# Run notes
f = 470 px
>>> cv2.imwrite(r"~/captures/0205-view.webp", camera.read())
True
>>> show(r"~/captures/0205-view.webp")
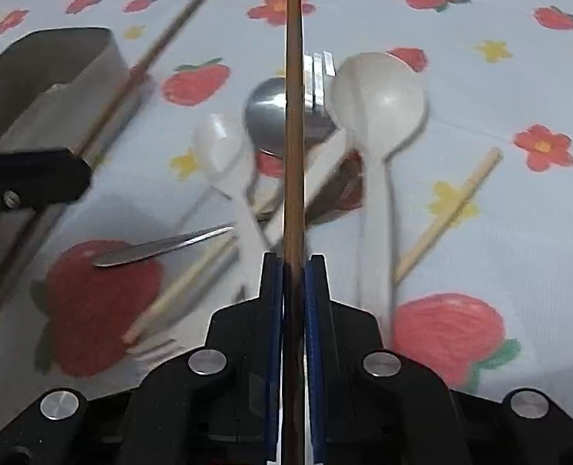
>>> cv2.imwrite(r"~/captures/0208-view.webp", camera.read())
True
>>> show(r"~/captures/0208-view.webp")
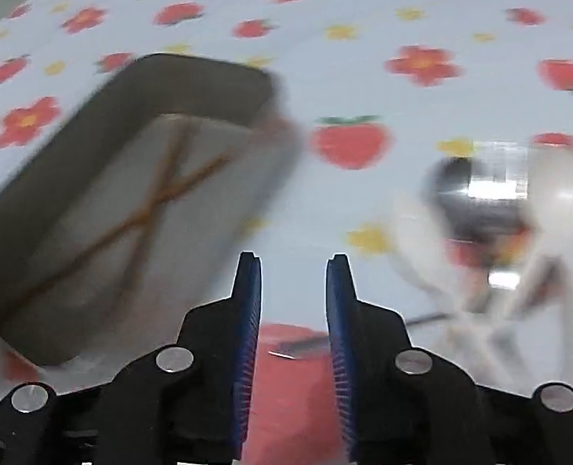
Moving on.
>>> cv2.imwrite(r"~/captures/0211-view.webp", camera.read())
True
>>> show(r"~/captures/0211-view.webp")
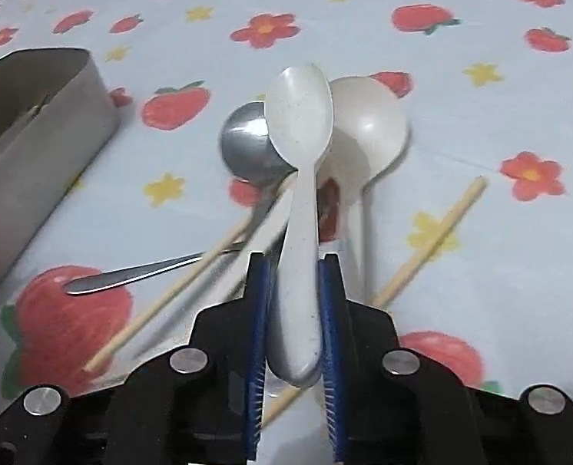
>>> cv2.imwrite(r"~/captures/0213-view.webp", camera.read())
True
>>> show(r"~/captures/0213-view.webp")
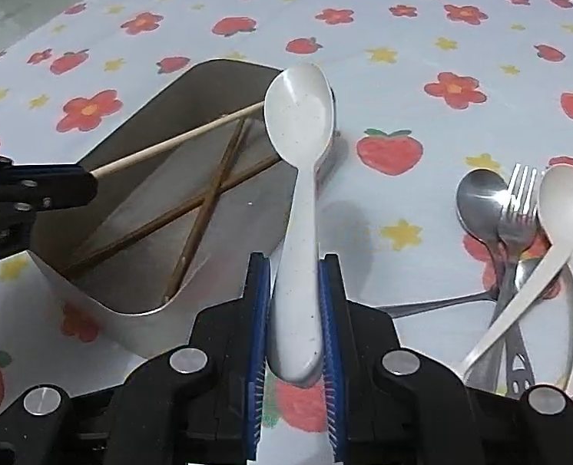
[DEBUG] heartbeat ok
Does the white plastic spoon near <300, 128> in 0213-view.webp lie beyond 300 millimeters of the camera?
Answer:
nope
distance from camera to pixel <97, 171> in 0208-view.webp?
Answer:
From the lens, pixel <97, 171> in 0208-view.webp is about 307 millimeters away.
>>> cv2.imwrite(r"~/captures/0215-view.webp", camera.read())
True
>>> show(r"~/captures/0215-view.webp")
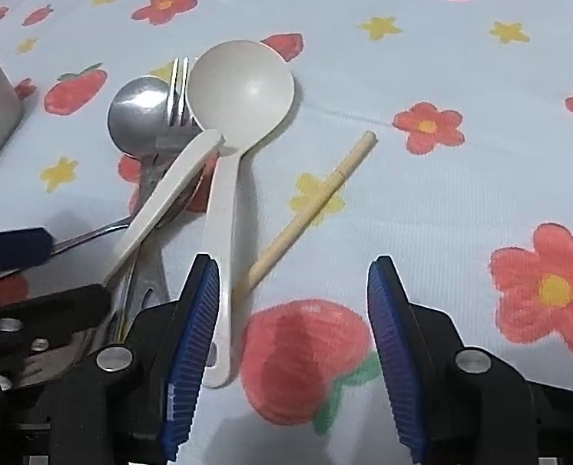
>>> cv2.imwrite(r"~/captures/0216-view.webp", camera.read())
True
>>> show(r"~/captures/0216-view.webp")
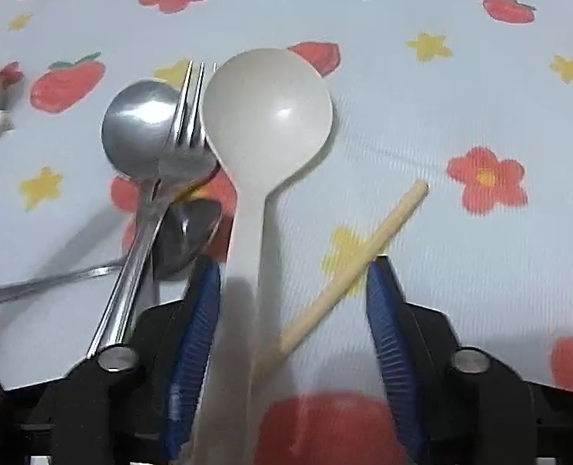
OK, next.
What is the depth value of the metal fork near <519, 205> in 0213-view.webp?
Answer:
The metal fork near <519, 205> in 0213-view.webp has a depth from the camera of 277 millimeters.
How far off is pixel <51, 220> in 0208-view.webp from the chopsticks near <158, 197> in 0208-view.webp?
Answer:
The segment joining the chopsticks near <158, 197> in 0208-view.webp and pixel <51, 220> in 0208-view.webp has a length of 74 millimeters.
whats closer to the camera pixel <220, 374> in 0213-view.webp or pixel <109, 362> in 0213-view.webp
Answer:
In the comparison between pixel <220, 374> in 0213-view.webp and pixel <109, 362> in 0213-view.webp, the closer to the camera is pixel <220, 374> in 0213-view.webp.
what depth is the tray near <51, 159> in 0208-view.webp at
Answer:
By my estimate, the tray near <51, 159> in 0208-view.webp is 266 millimeters from the camera.
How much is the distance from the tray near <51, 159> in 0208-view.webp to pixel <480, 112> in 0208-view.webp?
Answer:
The distance from the tray near <51, 159> in 0208-view.webp to pixel <480, 112> in 0208-view.webp is 291 millimeters.
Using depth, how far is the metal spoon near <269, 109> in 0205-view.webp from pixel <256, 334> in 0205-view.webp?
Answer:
Between the metal spoon near <269, 109> in 0205-view.webp and pixel <256, 334> in 0205-view.webp, the distance is 184 millimeters.
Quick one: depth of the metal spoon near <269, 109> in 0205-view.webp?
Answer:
The camera sees the metal spoon near <269, 109> in 0205-view.webp at a depth of 256 millimeters.
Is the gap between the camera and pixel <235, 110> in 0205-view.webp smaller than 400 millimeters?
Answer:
yep
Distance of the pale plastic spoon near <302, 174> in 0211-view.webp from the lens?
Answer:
The distance between the lens and the pale plastic spoon near <302, 174> in 0211-view.webp is 166 millimeters.
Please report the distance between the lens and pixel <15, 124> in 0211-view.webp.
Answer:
Pixel <15, 124> in 0211-view.webp is at a depth of 339 millimeters.
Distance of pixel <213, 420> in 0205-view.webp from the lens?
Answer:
The image puts pixel <213, 420> in 0205-view.webp at a depth of 76 millimeters.
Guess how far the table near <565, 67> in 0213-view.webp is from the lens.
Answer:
The table near <565, 67> in 0213-view.webp sits 405 millimeters from the camera.
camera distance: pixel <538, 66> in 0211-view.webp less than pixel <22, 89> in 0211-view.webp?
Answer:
yep
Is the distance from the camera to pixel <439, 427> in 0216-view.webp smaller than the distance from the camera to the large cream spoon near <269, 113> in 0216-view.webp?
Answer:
yep
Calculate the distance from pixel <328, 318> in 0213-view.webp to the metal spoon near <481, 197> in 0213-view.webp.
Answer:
Taking depth into account, pixel <328, 318> in 0213-view.webp and the metal spoon near <481, 197> in 0213-view.webp are 222 millimeters apart.
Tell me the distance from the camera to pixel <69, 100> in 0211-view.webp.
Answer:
Measured from the camera, pixel <69, 100> in 0211-view.webp is 258 millimeters away.
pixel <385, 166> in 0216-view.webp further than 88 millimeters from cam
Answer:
yep
